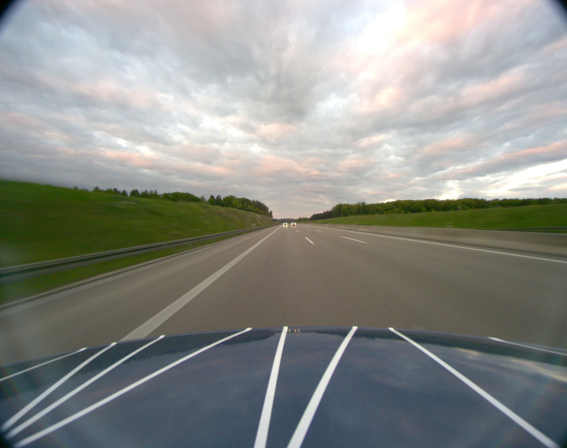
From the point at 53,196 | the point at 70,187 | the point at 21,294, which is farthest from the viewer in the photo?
the point at 70,187

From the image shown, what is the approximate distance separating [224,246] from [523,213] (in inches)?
1645

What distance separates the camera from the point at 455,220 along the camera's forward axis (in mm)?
40125

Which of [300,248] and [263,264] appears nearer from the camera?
[263,264]

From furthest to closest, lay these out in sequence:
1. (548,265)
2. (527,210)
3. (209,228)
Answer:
(527,210), (209,228), (548,265)

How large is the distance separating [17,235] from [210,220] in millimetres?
21588

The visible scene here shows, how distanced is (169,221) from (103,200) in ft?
16.0

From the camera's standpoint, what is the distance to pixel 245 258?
956 cm

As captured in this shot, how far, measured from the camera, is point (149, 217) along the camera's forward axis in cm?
1713

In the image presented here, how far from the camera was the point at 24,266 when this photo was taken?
22.2 ft

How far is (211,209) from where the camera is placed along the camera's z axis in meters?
37.7

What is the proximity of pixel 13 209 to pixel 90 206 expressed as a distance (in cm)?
429

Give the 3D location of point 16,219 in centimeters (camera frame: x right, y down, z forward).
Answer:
(-1113, -19, 870)

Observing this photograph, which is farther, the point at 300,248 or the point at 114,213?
the point at 114,213

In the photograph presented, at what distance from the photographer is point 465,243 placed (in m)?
11.5

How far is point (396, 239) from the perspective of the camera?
16707 millimetres

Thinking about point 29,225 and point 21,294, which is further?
point 29,225

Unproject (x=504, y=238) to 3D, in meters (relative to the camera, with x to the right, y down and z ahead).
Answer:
(10.38, 0.68, 9.55)

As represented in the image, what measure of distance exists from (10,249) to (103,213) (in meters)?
6.52

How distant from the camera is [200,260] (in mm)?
9464

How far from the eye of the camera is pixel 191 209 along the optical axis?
1152 inches

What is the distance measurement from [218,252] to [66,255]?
6127 mm

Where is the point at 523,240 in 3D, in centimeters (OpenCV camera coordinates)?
(1040, 70, 879)
